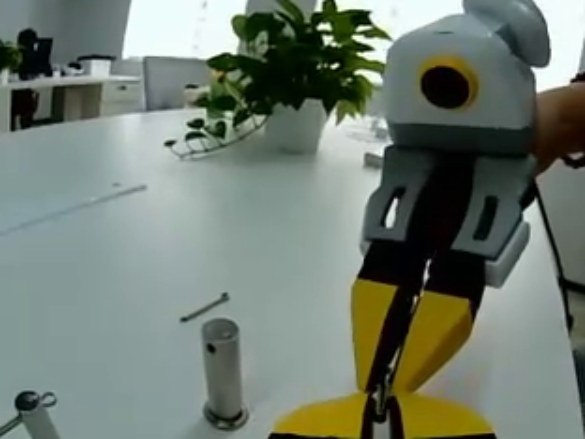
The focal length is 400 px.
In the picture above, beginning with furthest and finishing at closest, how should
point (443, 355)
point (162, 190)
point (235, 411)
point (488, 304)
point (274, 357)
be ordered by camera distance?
point (162, 190) → point (488, 304) → point (274, 357) → point (235, 411) → point (443, 355)

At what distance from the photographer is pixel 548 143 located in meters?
0.213

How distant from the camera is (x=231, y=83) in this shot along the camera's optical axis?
0.832m

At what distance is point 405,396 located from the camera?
0.105 metres

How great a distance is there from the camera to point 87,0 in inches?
167.70

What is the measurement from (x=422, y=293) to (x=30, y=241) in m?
0.401

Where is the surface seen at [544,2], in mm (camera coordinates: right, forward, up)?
(1463, 1793, 1354)

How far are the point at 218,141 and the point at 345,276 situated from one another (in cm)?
59.3

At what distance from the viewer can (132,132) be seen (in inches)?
35.94

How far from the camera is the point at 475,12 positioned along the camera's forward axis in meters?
0.167

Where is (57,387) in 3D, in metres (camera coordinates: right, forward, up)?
(-0.155, 0.203, -0.102)

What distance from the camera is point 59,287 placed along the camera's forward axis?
0.300 meters

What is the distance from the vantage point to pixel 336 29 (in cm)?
79.7

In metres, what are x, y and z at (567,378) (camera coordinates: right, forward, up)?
(0.215, 0.245, -0.132)

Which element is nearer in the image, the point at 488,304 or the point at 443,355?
the point at 443,355

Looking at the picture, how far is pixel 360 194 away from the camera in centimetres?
66.1

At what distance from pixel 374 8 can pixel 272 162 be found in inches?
85.23

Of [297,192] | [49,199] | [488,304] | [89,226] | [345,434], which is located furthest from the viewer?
[297,192]

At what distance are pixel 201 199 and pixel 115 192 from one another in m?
0.130

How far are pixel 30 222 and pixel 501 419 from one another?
0.506 m

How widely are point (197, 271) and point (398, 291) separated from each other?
0.809ft

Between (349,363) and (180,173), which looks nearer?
(349,363)

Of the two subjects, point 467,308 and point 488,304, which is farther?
point 488,304
